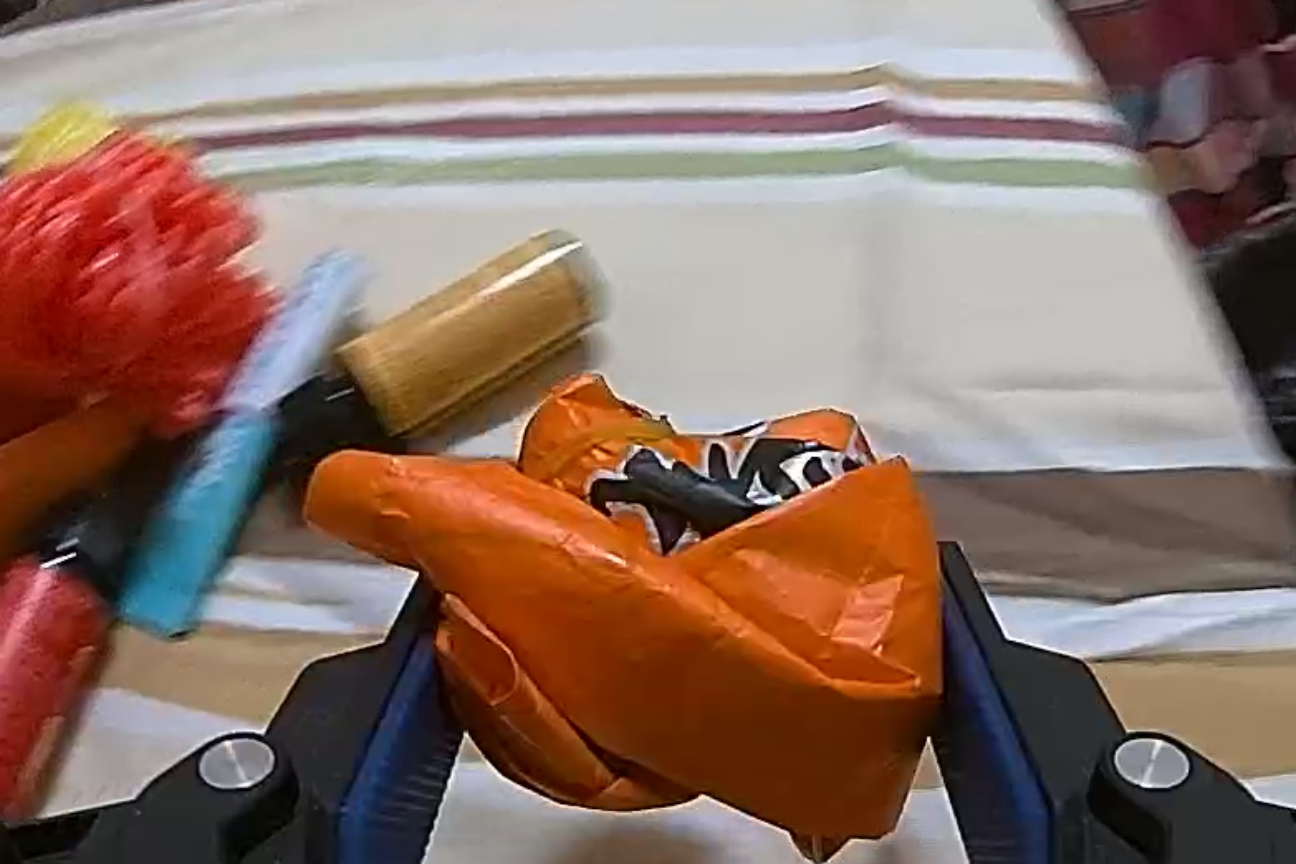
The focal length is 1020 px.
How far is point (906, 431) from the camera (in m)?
0.191
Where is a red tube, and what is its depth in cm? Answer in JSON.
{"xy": [12, 681], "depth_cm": 14.6}
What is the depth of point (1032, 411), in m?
0.191
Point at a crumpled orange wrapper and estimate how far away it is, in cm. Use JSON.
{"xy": [699, 603], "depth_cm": 9.1}
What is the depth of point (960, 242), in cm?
23.0
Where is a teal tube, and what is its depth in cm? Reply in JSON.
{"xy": [235, 457], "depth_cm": 19.3}
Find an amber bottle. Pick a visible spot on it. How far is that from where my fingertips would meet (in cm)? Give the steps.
Where the fingertips would meet: at (709, 598), depth ≈ 12.9 cm
Amber bottle: at (475, 350), depth ≈ 20.1 cm
Ahead = object depth − fingertip depth = 20.1 − 12.9 = 7.2 cm
Right of the fingertips ≈ -4.6 cm
Down from the fingertips ≈ -3.0 cm
Total distance = √(ahead² + right² + down²) = √(7.2² + (-4.6)² + (-3.0)²) = 9.1 cm
